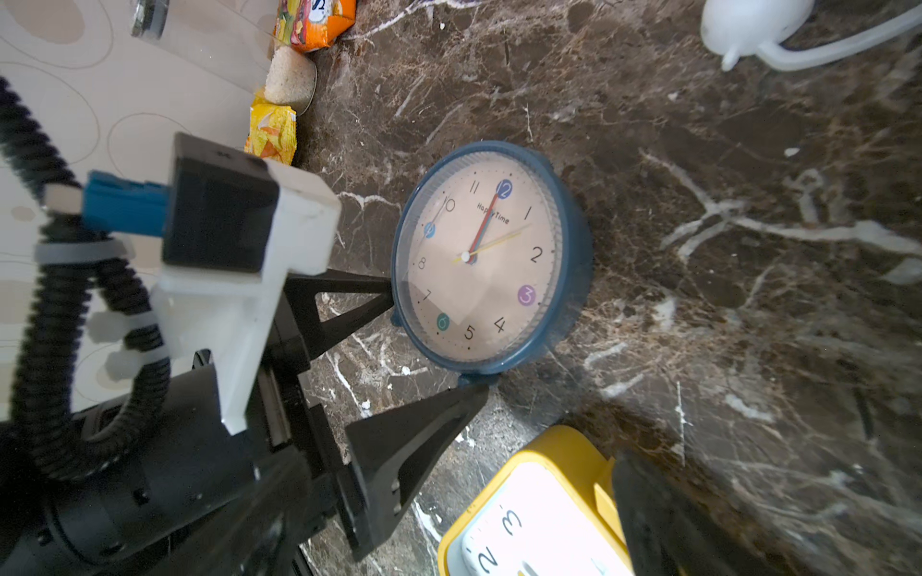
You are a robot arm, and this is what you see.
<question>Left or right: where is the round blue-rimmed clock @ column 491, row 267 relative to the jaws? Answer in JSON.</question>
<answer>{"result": "right"}</answer>
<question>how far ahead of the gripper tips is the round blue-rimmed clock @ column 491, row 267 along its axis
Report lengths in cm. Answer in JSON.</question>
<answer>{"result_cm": 10.6}</answer>
